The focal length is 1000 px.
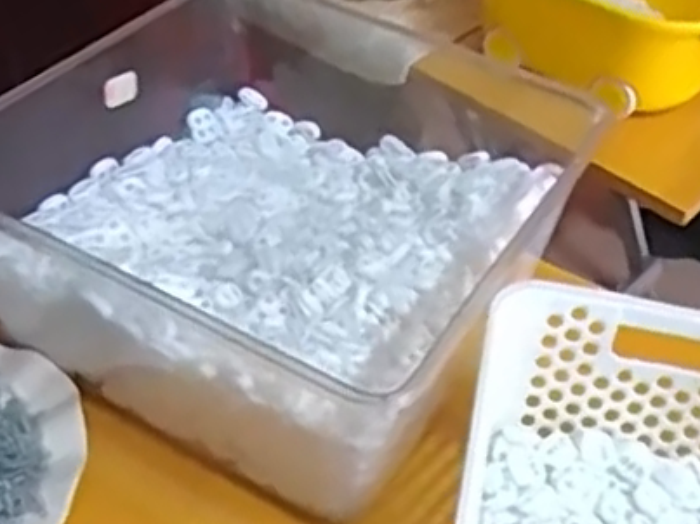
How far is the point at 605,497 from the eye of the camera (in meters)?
0.542

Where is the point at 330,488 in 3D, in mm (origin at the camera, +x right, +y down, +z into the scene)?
(-10, 115, 512)

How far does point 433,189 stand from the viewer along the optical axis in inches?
25.88

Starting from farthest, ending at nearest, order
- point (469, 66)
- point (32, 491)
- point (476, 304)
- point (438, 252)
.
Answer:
point (469, 66)
point (438, 252)
point (32, 491)
point (476, 304)

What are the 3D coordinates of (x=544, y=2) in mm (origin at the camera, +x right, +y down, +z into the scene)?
(173, -231, 875)

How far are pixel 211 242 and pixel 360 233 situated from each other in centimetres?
9.9

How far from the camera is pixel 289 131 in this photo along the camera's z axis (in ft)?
2.413

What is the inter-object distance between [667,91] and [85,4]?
58.1cm

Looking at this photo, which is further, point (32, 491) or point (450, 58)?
point (450, 58)

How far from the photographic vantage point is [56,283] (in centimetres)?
53.5

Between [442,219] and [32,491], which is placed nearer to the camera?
[32,491]

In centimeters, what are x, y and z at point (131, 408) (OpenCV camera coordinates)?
(-12.4, 8.3, 57.5)

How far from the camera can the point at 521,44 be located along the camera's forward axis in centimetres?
90.5

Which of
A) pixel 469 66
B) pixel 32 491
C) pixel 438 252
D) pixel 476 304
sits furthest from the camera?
pixel 469 66

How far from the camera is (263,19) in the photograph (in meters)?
0.945

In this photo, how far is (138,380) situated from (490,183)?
25.5cm

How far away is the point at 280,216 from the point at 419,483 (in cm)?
19.3

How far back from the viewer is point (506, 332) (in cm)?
53.9

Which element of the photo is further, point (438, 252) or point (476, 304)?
point (438, 252)

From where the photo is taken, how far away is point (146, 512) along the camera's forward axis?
53.7 cm

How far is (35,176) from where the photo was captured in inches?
23.77

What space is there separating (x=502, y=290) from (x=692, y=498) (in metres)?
0.159

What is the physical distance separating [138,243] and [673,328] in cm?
31.8
